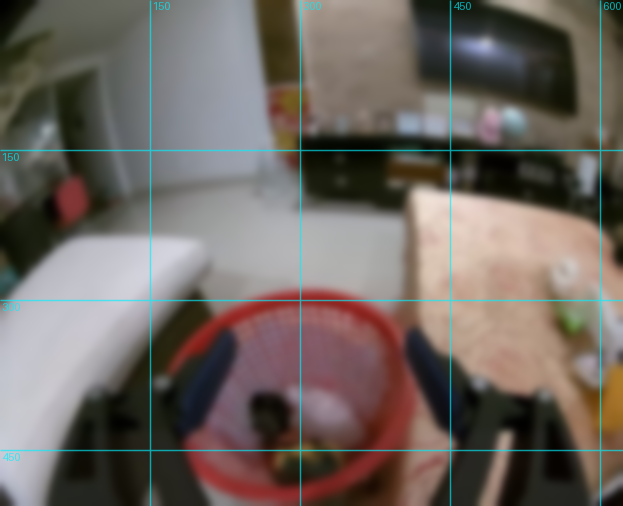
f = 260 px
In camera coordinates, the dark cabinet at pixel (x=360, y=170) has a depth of 140 centimetres.
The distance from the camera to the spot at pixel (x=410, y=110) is 145 centimetres.
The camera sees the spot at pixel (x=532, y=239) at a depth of 40 centimetres.
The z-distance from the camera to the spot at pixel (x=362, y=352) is 24 centimetres.
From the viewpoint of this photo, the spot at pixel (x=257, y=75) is 162 centimetres away.
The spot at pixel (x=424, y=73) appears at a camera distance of 118 centimetres.
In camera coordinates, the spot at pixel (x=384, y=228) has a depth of 130 centimetres.
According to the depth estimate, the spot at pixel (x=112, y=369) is 27 centimetres from the camera.
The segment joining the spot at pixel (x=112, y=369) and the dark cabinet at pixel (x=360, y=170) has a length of 142 centimetres.
